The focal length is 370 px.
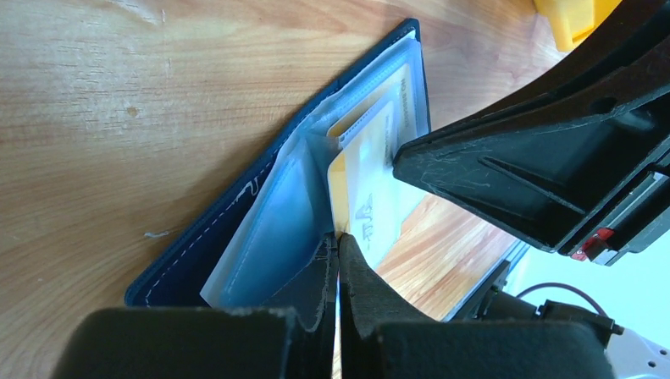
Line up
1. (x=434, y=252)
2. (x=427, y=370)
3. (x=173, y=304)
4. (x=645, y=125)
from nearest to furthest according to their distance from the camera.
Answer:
(x=427, y=370), (x=173, y=304), (x=645, y=125), (x=434, y=252)

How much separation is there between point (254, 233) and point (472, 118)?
105mm

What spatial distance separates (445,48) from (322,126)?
10.9cm

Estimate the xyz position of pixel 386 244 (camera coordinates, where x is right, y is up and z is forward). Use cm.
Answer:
(2.7, -2.9, 18.9)

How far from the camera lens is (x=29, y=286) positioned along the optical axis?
84 millimetres

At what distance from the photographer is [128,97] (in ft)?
0.288

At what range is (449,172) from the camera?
15.8 centimetres

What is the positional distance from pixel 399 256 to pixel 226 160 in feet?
0.512

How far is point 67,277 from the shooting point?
0.294 ft

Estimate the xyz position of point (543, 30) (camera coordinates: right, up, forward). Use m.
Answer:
(0.190, 0.145, 0.331)

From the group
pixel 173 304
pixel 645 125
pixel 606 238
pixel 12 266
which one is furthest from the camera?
pixel 606 238

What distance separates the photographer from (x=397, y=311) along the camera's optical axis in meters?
0.075

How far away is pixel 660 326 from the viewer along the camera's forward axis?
0.602 meters

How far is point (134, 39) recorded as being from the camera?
0.085 meters

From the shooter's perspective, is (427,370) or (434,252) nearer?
(427,370)

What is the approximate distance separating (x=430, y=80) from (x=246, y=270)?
5.53 inches

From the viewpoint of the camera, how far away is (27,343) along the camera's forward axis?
8.7 cm

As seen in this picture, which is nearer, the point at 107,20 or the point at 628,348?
the point at 107,20

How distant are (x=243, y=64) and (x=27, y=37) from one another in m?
0.050

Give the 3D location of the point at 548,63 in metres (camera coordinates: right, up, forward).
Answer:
(0.225, 0.133, 0.381)

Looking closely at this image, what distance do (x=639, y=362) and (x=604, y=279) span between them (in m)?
0.351

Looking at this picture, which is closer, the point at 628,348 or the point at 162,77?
the point at 162,77

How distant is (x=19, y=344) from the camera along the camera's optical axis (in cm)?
8.6
